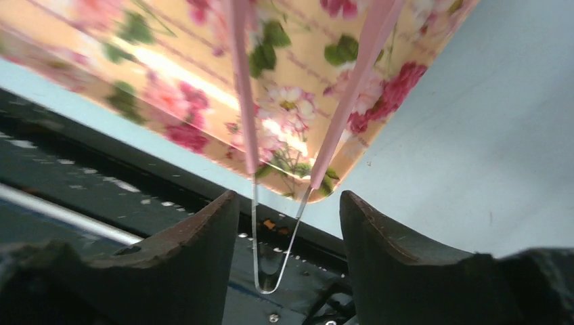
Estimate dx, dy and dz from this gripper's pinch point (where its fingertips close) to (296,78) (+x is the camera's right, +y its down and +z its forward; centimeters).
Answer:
(0.5, -7.2, 4.0)

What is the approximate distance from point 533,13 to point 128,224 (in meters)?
0.326

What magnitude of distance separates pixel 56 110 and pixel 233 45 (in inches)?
5.49

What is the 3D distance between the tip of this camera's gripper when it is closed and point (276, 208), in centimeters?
9.3

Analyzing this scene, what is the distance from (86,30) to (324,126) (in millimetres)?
162

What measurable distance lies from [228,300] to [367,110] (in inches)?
8.50

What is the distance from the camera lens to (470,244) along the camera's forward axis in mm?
254

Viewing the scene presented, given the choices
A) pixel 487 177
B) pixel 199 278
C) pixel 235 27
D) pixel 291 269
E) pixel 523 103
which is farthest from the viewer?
pixel 291 269

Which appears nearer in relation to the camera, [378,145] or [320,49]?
[320,49]

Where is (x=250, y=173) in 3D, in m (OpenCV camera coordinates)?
(-0.028, 0.008, 0.205)

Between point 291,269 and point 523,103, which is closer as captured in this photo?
point 523,103

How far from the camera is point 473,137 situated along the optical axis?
0.691 ft

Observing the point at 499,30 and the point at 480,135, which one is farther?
the point at 480,135

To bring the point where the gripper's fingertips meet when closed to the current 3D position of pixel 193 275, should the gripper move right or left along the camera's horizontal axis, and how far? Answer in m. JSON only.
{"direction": "left", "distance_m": 0.028}

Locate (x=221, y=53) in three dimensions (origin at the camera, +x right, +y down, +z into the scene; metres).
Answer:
(-0.043, -0.068, 0.182)

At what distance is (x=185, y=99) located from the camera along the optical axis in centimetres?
19.6

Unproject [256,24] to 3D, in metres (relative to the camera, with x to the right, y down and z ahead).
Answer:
(-0.020, -0.083, 0.175)

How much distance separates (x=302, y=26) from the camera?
0.175 m

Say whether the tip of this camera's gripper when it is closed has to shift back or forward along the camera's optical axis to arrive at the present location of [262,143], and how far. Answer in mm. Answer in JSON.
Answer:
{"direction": "forward", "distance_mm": 60}

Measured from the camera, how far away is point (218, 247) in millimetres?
113

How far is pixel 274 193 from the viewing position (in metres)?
0.231

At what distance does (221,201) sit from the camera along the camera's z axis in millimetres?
130

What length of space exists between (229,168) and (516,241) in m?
0.253

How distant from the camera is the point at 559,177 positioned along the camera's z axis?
0.224 metres

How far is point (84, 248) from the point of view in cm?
25.0

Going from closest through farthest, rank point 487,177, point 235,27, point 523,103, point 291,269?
point 235,27 < point 523,103 < point 487,177 < point 291,269

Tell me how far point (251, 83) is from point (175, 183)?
0.107m
